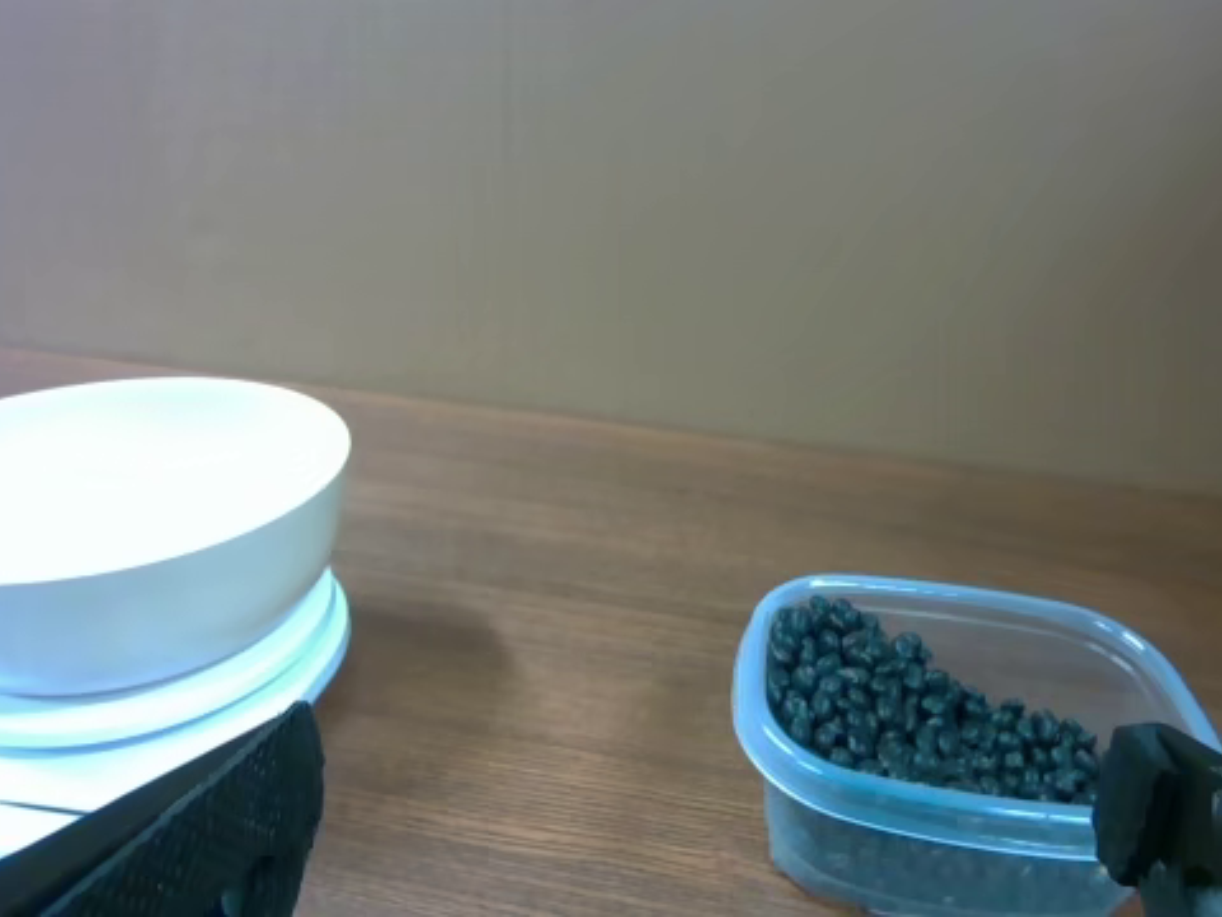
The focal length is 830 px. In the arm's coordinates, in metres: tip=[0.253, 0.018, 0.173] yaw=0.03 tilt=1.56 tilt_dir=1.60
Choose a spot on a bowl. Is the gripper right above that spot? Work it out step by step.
Bowl: pixel (131, 500)
Spot straight below the gripper: below the image
Offset right in the image ~ -0.260 m
Offset up in the image ~ 0.254 m
Image right, in the arm's axes = (cos(yaw), sin(yaw)) = (cos(0.03), sin(0.03)) = (1.000, 0.030)
Image up, in the arm's axes = (-sin(yaw), cos(yaw)) = (-0.030, 1.000)
Move = offset right * image right + offset up * image up = -0.260 * (1.000, 0.030) + 0.254 * (-0.030, 1.000) = (-0.268, 0.246) m
New position = tip + move = (0.253, 0.018) + (-0.268, 0.246) = (-0.015, 0.264) m
Distance to move = sqrt((-0.268)**2 + 0.246**2) = 0.364 m
Lined up (within 0.02 m)? 0.364 >= 0.02, so no
